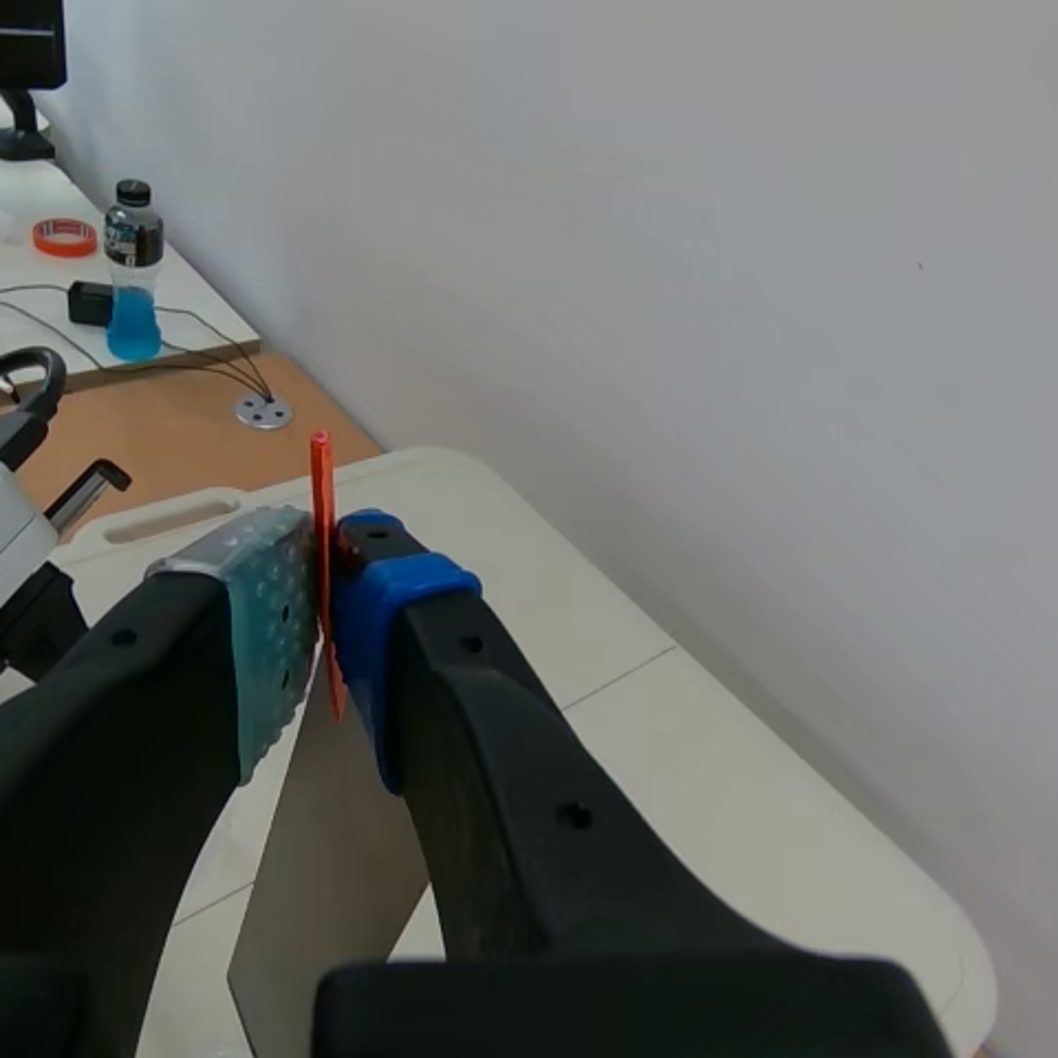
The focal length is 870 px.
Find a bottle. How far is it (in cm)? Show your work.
Location: (133, 221)
Opposite edges: (133, 181), (133, 360)
Span in pixels = 360 - 181 = 179 px
Physical span ≈ 22.6 cm
Distance = focal length · physical span / span in pixels = 870 · 22.6 / 179 = 109.8 cm
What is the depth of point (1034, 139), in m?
0.491
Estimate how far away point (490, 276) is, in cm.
86.6
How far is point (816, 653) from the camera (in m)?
0.698
